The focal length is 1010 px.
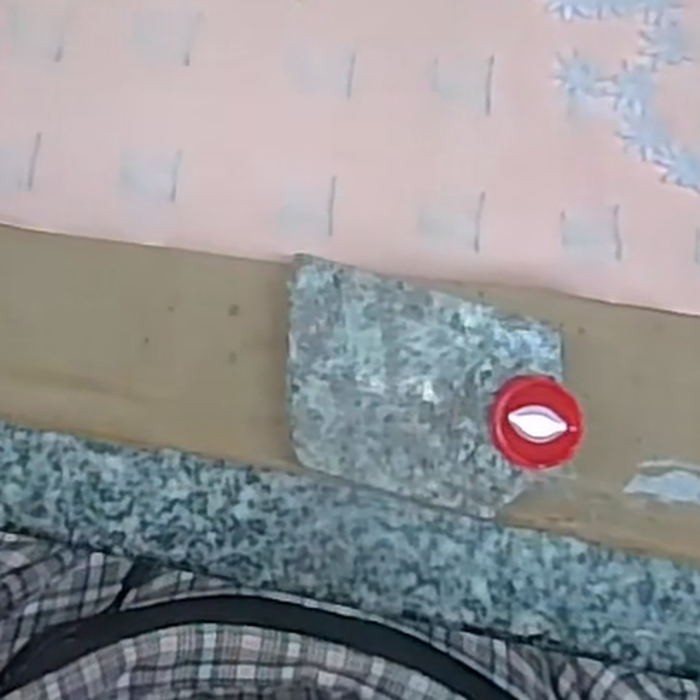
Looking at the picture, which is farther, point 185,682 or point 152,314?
point 185,682

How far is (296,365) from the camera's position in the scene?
297 mm

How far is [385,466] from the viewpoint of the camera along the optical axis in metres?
0.30

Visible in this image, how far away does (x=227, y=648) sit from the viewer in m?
0.35

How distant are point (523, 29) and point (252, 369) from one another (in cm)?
13.8

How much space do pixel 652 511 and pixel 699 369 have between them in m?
0.05

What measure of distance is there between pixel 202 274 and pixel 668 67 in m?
0.16

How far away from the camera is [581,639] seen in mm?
330

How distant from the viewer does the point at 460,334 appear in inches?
11.91

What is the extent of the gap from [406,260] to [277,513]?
8.8cm

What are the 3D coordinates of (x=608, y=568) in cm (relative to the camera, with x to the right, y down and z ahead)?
(7.9, 6.7, 33.1)

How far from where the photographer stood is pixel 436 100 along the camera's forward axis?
0.32 m

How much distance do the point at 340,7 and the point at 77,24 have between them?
8.4cm

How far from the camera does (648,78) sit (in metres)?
0.33

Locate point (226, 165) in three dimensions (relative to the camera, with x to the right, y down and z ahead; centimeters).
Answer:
(-3.9, -5.8, 31.1)

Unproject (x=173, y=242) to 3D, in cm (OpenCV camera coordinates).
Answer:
(-5.5, -3.4, 30.8)

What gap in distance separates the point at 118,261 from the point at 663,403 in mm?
174

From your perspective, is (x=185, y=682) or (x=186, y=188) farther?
(x=185, y=682)

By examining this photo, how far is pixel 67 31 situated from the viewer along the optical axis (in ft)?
1.01

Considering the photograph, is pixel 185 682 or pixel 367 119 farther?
pixel 185 682

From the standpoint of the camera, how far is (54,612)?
37.8 cm
